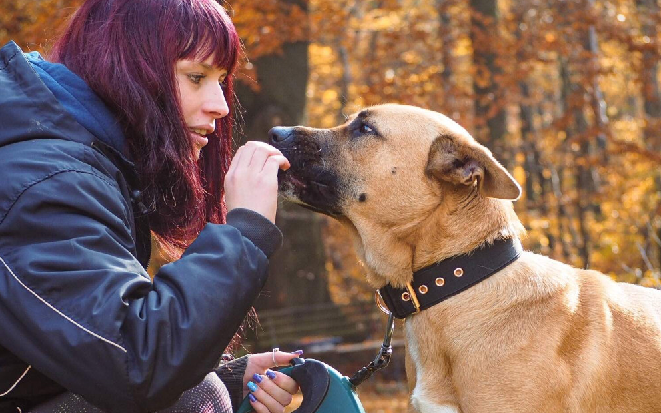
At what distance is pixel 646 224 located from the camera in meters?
9.03

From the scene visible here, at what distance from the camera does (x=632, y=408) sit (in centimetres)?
297

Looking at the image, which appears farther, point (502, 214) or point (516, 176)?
point (516, 176)

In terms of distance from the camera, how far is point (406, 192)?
3075mm

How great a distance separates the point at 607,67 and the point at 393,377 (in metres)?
4.98

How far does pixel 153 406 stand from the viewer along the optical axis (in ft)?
6.59

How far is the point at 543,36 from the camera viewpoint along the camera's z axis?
9.35m

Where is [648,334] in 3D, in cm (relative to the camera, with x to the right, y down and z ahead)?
(127, 51, 310)

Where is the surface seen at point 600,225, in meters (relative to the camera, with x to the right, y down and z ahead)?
(4.35, 0.31, 12.49)

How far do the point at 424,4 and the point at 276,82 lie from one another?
32.0ft

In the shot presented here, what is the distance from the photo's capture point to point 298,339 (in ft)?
32.5

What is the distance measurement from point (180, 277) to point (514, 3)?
436 inches

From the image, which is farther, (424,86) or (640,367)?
(424,86)

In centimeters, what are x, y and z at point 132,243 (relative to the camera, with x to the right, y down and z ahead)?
(-56, 10, 221)

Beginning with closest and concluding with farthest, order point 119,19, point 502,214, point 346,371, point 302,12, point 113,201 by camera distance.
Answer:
point 113,201 < point 119,19 < point 502,214 < point 302,12 < point 346,371

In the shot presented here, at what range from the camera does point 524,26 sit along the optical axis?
11.8 meters

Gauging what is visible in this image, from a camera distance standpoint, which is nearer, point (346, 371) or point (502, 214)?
point (502, 214)

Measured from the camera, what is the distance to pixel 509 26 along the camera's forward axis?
10678 millimetres

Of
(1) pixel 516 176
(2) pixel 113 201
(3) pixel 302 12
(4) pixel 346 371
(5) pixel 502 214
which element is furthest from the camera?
(1) pixel 516 176

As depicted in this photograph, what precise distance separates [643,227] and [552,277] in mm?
7286

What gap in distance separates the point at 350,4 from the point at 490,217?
11.0 meters

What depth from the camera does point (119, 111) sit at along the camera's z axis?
2409 millimetres

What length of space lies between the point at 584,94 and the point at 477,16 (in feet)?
5.46
